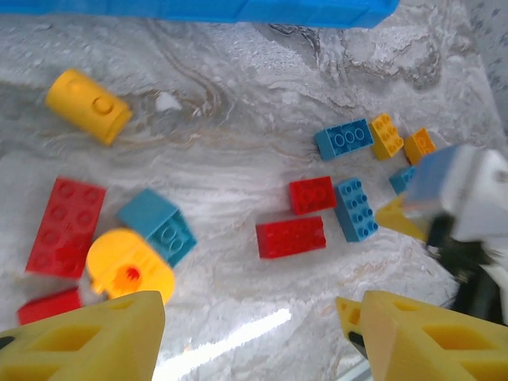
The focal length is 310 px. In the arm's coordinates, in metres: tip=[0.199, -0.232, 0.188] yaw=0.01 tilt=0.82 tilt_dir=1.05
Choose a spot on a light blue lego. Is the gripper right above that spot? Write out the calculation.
Light blue lego: at (148, 214)
Going straight down, the gripper lands at: (165, 283)
Offset right in the picture ≈ -0.014 m
Offset up in the picture ≈ 0.047 m
Picture right, in the arm's axes = (cos(yaw), sin(yaw)) = (cos(0.01), sin(0.01)) = (1.000, 0.010)
Picture up, in the arm's axes = (-sin(yaw), cos(yaw)) = (-0.010, 1.000)
Move = offset right × picture right + offset up × picture up = -0.014 × (1.000, 0.010) + 0.047 × (-0.010, 1.000) = (-0.014, 0.047) m
New position = tip + move = (0.199, -0.232) + (-0.014, 0.047) = (0.185, -0.185) m
Distance to move = √((-0.014)² + 0.047²) = 0.049 m
Lined up (within 0.02 m)? 0.049 ≥ 0.02, so no
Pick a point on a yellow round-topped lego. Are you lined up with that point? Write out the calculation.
Yellow round-topped lego: at (124, 266)
Going straight down, the gripper lands at: (165, 283)
Offset right in the picture ≈ -0.027 m
Offset up in the picture ≈ 0.011 m
Picture right, in the arm's axes = (cos(yaw), sin(yaw)) = (cos(0.01), sin(0.01)) = (1.000, 0.010)
Picture up, in the arm's axes = (-sin(yaw), cos(yaw)) = (-0.010, 1.000)
Move = offset right × picture right + offset up × picture up = -0.027 × (1.000, 0.010) + 0.011 × (-0.010, 1.000) = (-0.027, 0.011) m
New position = tip + move = (0.199, -0.232) + (-0.027, 0.011) = (0.172, -0.221) m
Distance to move = √((-0.027)² + 0.011²) = 0.029 m
Lined up (within 0.02 m)? 0.029 ≥ 0.02, so no
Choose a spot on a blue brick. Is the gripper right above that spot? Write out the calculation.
Blue brick: at (343, 139)
Going straight down, the gripper lands at: (165, 283)
Offset right in the picture ≈ 0.176 m
Offset up in the picture ≈ 0.142 m
Picture right, in the arm's axes = (cos(yaw), sin(yaw)) = (cos(0.01), sin(0.01)) = (1.000, 0.010)
Picture up, in the arm's axes = (-sin(yaw), cos(yaw)) = (-0.010, 1.000)
Move = offset right × picture right + offset up × picture up = 0.176 × (1.000, 0.010) + 0.142 × (-0.010, 1.000) = (0.175, 0.144) m
New position = tip + move = (0.199, -0.232) + (0.175, 0.144) = (0.374, -0.088) m
Distance to move = √(0.175² + 0.144²) = 0.227 m
Lined up (within 0.02 m)? 0.227 ≥ 0.02, so no
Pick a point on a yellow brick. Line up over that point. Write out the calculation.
Yellow brick: at (389, 143)
Going straight down, the gripper lands at: (165, 283)
Offset right in the picture ≈ 0.252 m
Offset up in the picture ≈ 0.152 m
Picture right, in the arm's axes = (cos(yaw), sin(yaw)) = (cos(0.01), sin(0.01)) = (1.000, 0.010)
Picture up, in the arm's axes = (-sin(yaw), cos(yaw)) = (-0.010, 1.000)
Move = offset right × picture right + offset up × picture up = 0.252 × (1.000, 0.010) + 0.152 × (-0.010, 1.000) = (0.250, 0.155) m
New position = tip + move = (0.199, -0.232) + (0.250, 0.155) = (0.449, -0.077) m
Distance to move = √(0.250² + 0.155²) = 0.294 m
Lined up already (within 0.02 m)? 0.294 ≥ 0.02, so no
